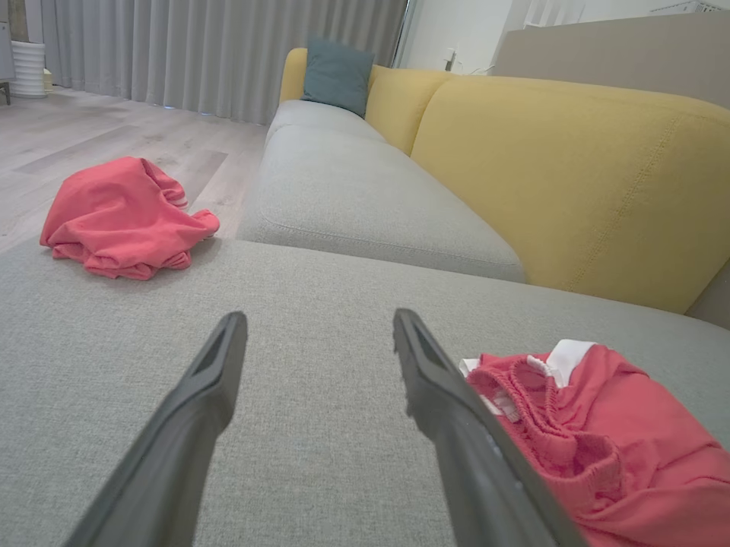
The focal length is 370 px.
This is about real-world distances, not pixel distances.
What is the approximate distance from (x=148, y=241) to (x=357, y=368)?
22.1 cm

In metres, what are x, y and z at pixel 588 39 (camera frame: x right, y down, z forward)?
(0.694, -0.733, 1.246)

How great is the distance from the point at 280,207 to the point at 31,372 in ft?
1.641

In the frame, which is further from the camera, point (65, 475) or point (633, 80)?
point (633, 80)

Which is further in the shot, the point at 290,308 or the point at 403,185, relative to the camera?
the point at 403,185

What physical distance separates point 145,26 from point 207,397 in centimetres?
401.5

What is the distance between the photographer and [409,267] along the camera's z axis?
1.656 ft

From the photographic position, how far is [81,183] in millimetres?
340

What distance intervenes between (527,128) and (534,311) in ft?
2.073

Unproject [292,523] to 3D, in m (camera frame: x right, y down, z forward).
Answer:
(-0.037, 0.130, 0.183)

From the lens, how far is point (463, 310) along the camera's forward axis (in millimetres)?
411

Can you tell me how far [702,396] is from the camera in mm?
386

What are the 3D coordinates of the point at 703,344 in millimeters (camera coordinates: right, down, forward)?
(443, 94, 521)

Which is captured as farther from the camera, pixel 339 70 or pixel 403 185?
pixel 339 70

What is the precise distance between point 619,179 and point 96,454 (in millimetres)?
798

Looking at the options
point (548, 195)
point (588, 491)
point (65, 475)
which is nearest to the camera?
point (65, 475)

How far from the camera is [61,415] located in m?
0.191

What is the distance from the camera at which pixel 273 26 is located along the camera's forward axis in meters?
3.167

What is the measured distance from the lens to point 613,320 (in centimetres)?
50.1

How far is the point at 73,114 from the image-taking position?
2257mm

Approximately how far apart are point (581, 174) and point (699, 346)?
36.3 cm

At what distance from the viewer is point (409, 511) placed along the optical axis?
0.206 meters

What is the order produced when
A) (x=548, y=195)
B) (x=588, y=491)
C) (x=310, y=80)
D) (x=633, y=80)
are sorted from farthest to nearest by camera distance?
(x=310, y=80) > (x=633, y=80) > (x=548, y=195) > (x=588, y=491)
